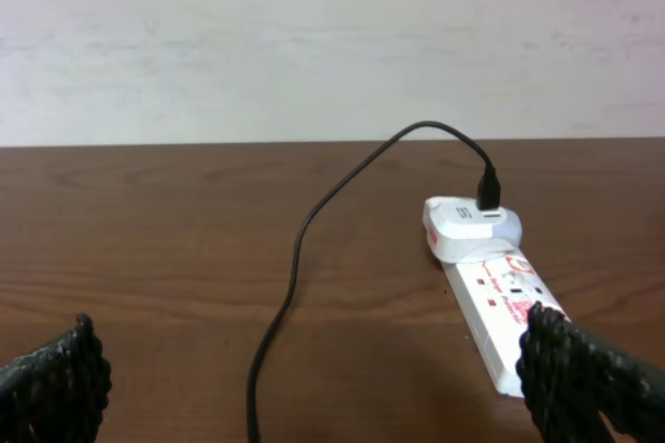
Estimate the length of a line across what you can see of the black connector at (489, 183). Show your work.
Actual size ~ 3.5 cm
Edges: (487, 209), (491, 166)
Size in the image = sqrt((491 - 487)**2 + (209 - 166)**2) = 43 px
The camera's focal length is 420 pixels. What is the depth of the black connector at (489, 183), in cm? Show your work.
Depth = focal length * actual size / size in the image = 420 * 3.5 / 43 = 34.2 cm
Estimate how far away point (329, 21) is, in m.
0.534
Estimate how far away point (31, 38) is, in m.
0.547
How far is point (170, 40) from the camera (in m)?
0.547
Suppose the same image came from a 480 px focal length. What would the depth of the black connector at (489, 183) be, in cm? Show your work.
Depth = focal length * actual size / size in the image = 480 * 3.5 / 43 = 39.1 cm
